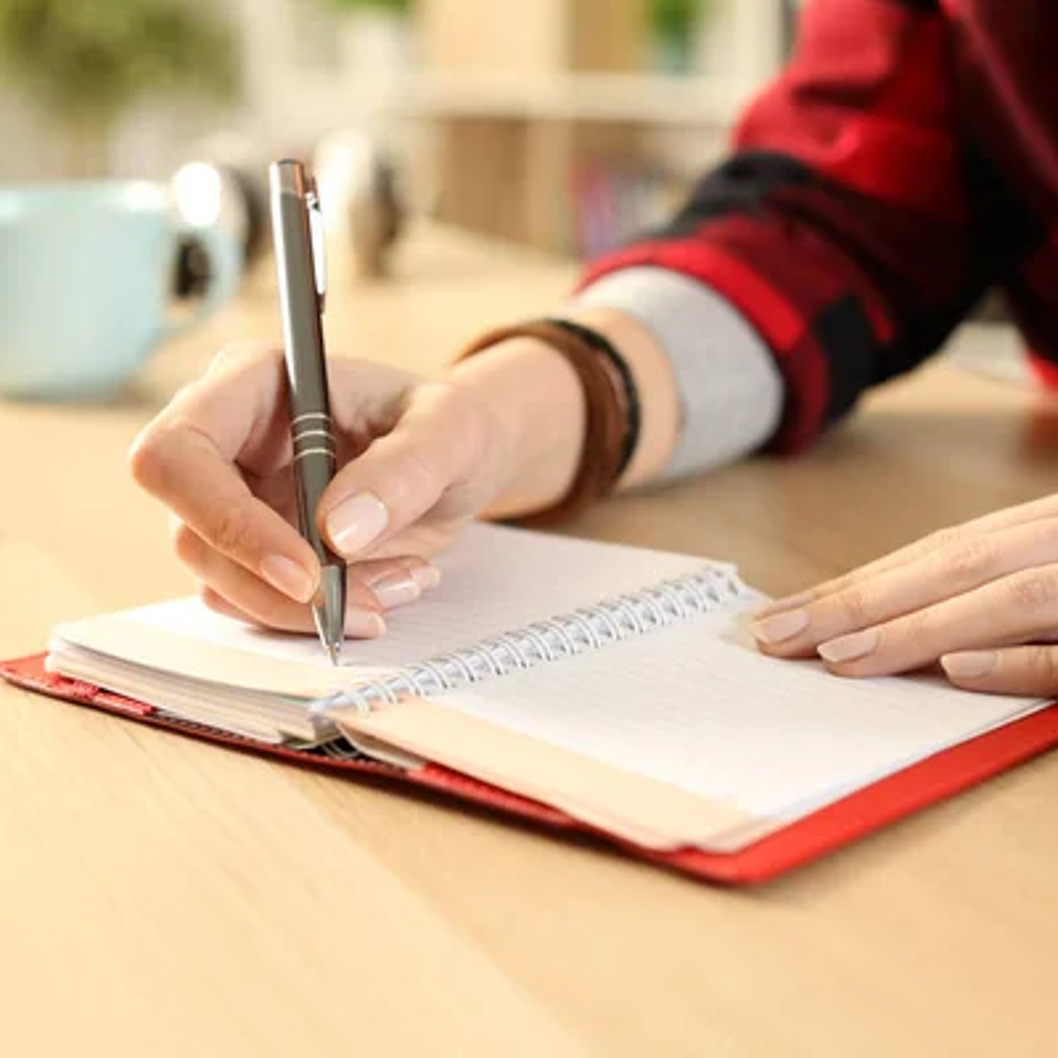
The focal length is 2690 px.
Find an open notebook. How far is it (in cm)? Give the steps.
Position in the image: (551, 691)
Edge pixels: (51, 644), (1043, 707)
Size in the image = sqrt((1043 - 51)^2 + (707 - 644)^2) = 994 px
Physical size ≈ 24.9 cm
Depth = focal length * physical size / size in the image = 2690 * 24.9 / 994 = 67.4 cm
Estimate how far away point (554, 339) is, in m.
0.874
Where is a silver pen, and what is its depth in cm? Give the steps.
Position in the image: (305, 376)
Edge pixels: (289, 165), (337, 662)
Size in the image = sqrt((337 - 289)^2 + (662 - 165)^2) = 499 px
Physical size ≈ 14.0 cm
Depth = focal length * physical size / size in the image = 2690 * 14.0 / 499 = 75.5 cm
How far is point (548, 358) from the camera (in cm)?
86.7
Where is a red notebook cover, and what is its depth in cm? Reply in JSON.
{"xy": [686, 860], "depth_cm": 59.9}
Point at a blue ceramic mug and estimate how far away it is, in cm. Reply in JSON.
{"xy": [56, 281], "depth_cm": 106.8}
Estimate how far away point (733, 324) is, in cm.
93.5
